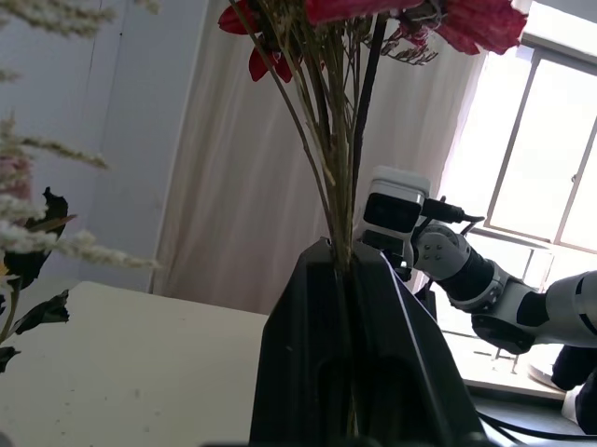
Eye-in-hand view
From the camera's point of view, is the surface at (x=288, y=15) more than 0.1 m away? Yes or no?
no
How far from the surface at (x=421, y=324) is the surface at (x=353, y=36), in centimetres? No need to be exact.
6 cm or so.
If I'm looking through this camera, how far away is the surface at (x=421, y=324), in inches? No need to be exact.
Around 3 in.
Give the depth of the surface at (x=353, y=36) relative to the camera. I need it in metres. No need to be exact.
Maybe 0.08 m.
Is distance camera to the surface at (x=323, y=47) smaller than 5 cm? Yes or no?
no
